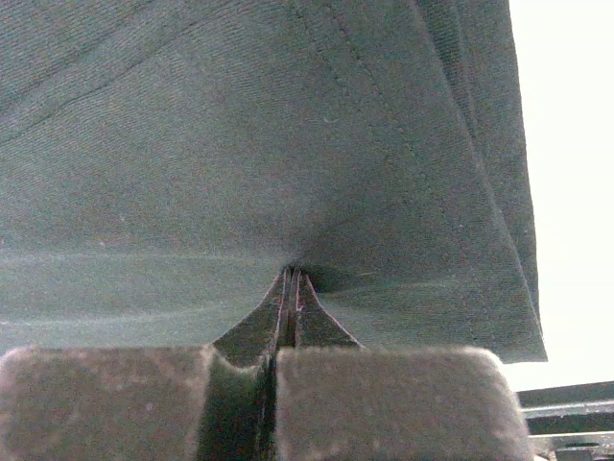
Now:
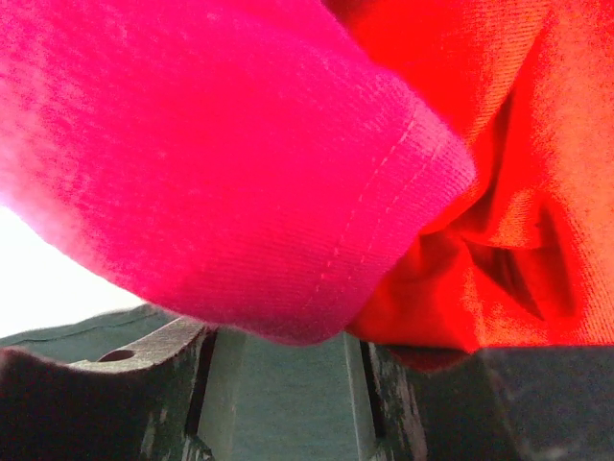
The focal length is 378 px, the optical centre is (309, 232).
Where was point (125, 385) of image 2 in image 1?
on the gripper
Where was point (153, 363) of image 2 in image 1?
on the gripper
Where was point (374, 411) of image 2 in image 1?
on the gripper
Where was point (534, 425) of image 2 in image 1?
on the gripper
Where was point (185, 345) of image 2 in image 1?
on the gripper
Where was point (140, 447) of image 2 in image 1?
on the gripper
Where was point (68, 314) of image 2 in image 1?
out of view
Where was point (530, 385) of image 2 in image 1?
on the gripper
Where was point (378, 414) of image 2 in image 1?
on the gripper
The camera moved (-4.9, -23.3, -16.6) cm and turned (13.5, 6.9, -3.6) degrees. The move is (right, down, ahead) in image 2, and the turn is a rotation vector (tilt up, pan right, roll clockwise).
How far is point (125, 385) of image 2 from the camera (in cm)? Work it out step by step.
Match in image 1: it moves with the camera, so can't triangulate
Depth ≈ 5.2 cm
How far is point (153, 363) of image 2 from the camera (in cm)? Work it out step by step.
Match in image 1: it moves with the camera, so can't triangulate
Depth ≈ 6.6 cm
